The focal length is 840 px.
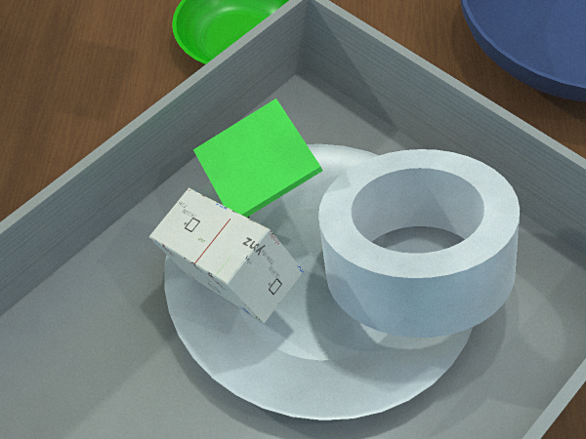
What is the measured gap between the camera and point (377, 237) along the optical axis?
0.55m

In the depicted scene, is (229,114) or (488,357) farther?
(229,114)

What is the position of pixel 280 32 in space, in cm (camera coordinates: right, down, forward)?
(-0.9, -13.2, 59.3)

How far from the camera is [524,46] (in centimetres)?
66.8

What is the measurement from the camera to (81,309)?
0.54 m

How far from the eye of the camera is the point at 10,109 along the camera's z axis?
0.63 meters

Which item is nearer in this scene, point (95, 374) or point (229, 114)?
point (95, 374)

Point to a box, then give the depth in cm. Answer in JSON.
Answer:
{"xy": [228, 254], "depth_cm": 46.5}

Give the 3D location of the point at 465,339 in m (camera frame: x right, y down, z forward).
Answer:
(0.103, 0.072, 0.511)

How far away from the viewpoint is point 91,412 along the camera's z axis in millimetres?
498

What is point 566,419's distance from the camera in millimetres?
508

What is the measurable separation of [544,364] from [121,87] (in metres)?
0.36

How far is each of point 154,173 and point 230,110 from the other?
0.243ft

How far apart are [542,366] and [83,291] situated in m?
0.29

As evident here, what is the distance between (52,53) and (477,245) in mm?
379

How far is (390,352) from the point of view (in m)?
0.52

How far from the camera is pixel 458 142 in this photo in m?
0.58

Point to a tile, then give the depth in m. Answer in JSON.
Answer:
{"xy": [257, 160], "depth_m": 0.523}
